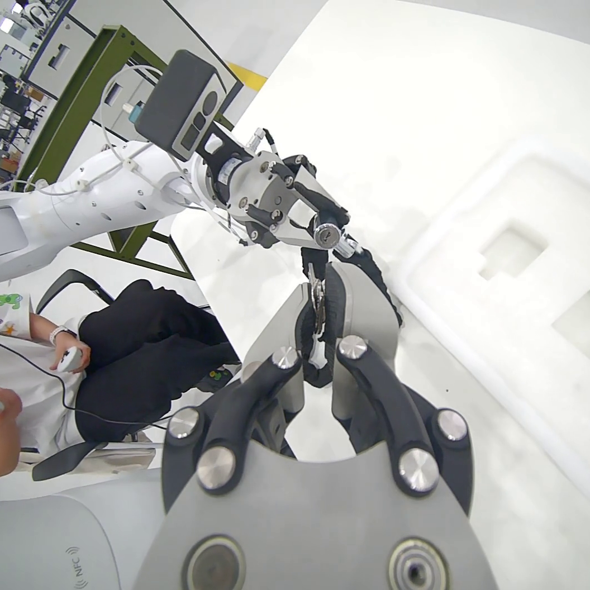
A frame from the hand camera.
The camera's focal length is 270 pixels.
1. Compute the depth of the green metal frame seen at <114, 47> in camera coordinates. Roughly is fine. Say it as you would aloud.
Sixty-two centimetres
